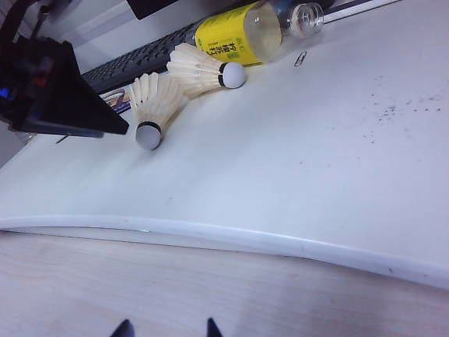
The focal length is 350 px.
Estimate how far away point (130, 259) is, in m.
0.36
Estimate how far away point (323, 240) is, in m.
0.19
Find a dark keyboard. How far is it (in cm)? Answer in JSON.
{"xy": [119, 71], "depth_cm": 64.0}
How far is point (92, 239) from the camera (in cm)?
42.0
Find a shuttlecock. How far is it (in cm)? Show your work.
Location: (201, 73)
Opposite edges: (168, 62), (234, 87)
Span in pixels = √((234 - 168)² + (87 - 62)²) = 71 px
Physical span ≈ 8.1 cm
Distance from the camera = focal length × physical span / span in pixels = 350 × 8.1 / 71 = 39.9 cm
